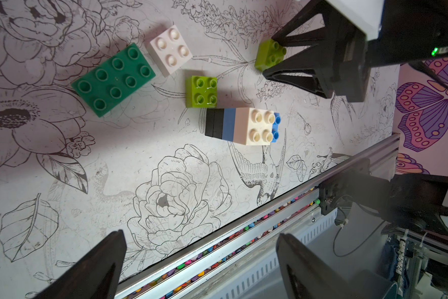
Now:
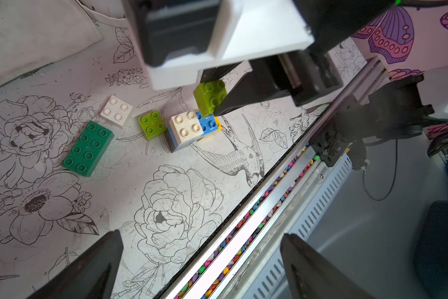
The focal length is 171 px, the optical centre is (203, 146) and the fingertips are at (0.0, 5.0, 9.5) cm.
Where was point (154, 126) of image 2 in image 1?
[206, 96]
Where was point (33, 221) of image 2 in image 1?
[0, 141]
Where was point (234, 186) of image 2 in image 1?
[245, 198]
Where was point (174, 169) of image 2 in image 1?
[199, 155]
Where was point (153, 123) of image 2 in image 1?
[206, 93]
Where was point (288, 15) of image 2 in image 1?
out of view
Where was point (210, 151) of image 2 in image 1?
[241, 152]
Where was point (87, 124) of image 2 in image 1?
[127, 46]
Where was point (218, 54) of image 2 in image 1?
out of view
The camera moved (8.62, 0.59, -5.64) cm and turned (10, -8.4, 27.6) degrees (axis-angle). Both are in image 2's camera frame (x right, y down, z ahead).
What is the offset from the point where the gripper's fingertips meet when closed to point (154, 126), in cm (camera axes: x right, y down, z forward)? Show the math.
Match in image 1: (206, 96)
Lens distortion: small
Without the rotation = (206, 96) rotated by (-10, 8.4, -27.6) degrees = (214, 124)
Shift in x = 214 - 154 = 60 px
Pixels from centre = 214 - 203 = 11 px
Depth = (focal length × move right - pixels from centre × move ahead) / shift = (171 × 8.62 - 11 × (-5.64)) / 60 = (1474.02 - (-62.04)) / 60 = 1536.06 / 60 = 25.6 cm
Right of the camera ≈ -7.3 cm
Down from the camera ≈ -2.8 cm
Offset = (right, down, depth) - fingertips = (-7.3, -2.8, 25.6) - (0.0, 5.0, 9.5) = (-7.3, -7.8, 16.1) cm
Between the fingers? no
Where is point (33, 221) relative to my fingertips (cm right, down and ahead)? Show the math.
Match in image 1: (0, 141)
Lens distortion: small
Without the rotation = (0, 141) rotated by (-10, 8.4, -27.6) degrees = (67, 250)
Shift in x = 67 - 33 = 34 px
Pixels from centre = 67 - 203 = -136 px
Depth = (focal length × move right - pixels from centre × move ahead) / shift = (171 × 8.62 - (-136) × (-5.64)) / 34 = (1474.02 - 767.04) / 34 = 706.98 / 34 = 20.8 cm
Right of the camera ≈ -20.8 cm
Down from the camera ≈ 8.6 cm
Offset = (right, down, depth) - fingertips = (-20.8, 8.6, 20.8) - (0.0, 5.0, 9.5) = (-20.8, 3.6, 11.3) cm
Between the fingers? no
